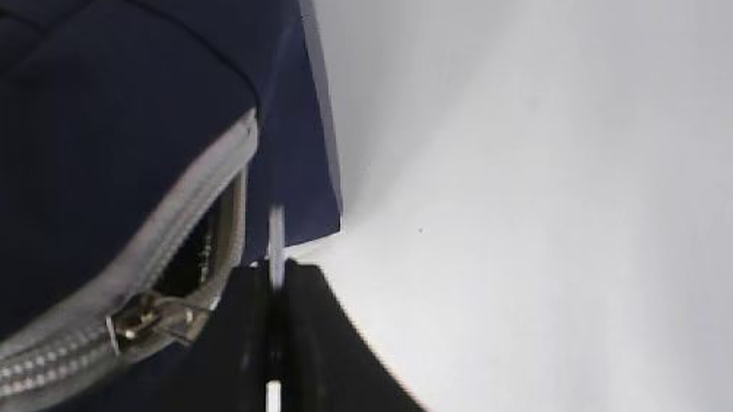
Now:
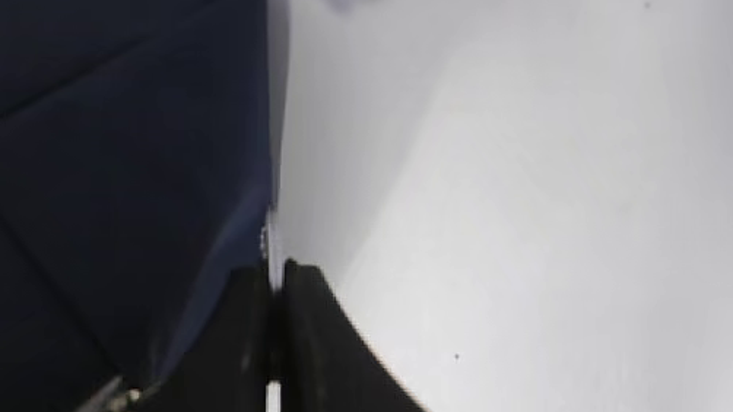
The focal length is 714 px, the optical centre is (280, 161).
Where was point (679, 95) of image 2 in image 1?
[593, 16]
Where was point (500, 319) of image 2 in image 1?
[469, 198]
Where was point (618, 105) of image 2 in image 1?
[552, 26]
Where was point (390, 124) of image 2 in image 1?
[388, 52]
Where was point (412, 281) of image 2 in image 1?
[402, 175]
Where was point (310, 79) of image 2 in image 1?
[326, 20]
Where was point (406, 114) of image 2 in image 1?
[400, 43]
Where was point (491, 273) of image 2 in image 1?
[462, 163]
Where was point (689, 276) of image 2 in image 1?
[603, 149]
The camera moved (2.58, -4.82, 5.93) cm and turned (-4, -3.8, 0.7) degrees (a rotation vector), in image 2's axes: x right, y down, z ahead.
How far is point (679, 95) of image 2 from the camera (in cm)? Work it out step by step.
In image 1: (593, 16)
Lens distortion: small
Without the rotation = (593, 16) rotated by (4, 3.8, -0.7) degrees = (655, -47)
Shift in y = -47 - 95 = -142 px
Pixels from centre = -47 - 161 = -208 px
Depth = (focal length * move down - pixels from centre * move ahead) / shift = (714 * (-4.82) - (-208) * 5.93) / (-142) = (-3441.48 - (-1233.44)) / (-142) = -2208.04 / (-142) = 15.5 cm
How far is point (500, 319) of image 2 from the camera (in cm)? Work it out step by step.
In image 1: (469, 198)
Lens distortion: small
Without the rotation = (469, 198) rotated by (4, 3.8, -0.7) degrees = (521, 146)
Shift in y = 146 - 319 = -173 px
Pixels from centre = 146 - 161 = -15 px
Depth = (focal length * move down - pixels from centre * move ahead) / shift = (714 * (-4.82) - (-15) * 5.93) / (-173) = (-3441.48 - (-88.95)) / (-173) = -3352.53 / (-173) = 19.4 cm
